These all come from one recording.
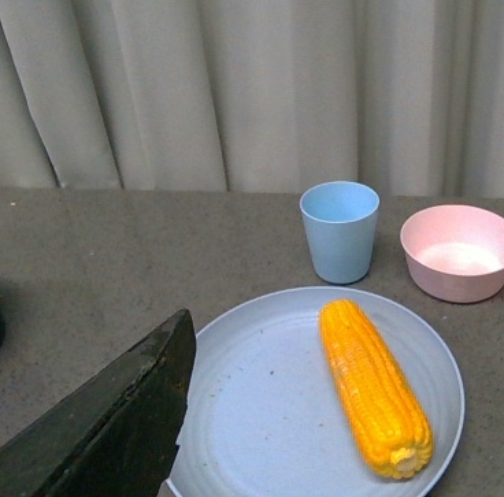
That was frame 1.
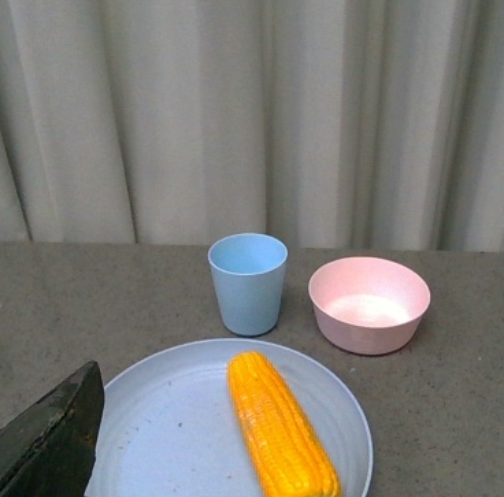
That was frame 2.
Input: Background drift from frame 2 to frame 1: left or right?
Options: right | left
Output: right
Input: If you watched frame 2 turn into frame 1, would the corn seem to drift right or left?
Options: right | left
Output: right
